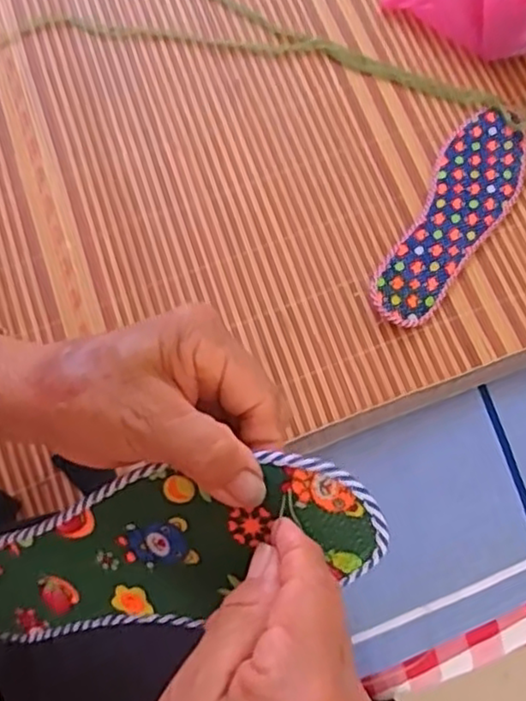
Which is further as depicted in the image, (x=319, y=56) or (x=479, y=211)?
(x=319, y=56)

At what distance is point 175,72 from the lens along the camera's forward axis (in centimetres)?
59.3

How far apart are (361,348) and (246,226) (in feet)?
0.457

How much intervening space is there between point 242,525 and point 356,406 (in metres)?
0.232

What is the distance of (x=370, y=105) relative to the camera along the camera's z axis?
55.6cm

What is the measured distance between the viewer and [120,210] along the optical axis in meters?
0.554

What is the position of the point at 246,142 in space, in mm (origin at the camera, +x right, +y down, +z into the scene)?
(-14, -179, 558)

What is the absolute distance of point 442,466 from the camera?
48.3 cm

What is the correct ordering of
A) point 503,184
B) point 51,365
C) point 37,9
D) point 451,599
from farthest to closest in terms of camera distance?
point 37,9, point 503,184, point 451,599, point 51,365

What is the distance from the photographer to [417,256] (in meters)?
0.509

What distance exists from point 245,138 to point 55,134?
0.537 feet

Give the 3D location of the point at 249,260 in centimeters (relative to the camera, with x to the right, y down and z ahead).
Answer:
(-1.0, -7.3, 52.7)

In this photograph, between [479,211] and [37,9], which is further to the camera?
[37,9]

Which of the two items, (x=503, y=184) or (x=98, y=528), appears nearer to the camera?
(x=98, y=528)

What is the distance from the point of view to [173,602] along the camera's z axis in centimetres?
29.0

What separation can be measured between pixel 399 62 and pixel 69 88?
0.974ft

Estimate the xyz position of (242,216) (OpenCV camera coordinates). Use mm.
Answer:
(-16, -110, 539)

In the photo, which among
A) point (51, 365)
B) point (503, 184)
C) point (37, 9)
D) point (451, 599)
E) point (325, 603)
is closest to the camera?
point (325, 603)

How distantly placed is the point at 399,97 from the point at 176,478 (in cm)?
42.3

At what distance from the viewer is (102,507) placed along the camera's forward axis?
11.27 inches

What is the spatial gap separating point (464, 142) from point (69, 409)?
42.2cm

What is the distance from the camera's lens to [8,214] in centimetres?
55.5

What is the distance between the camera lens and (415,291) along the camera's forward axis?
1.648ft
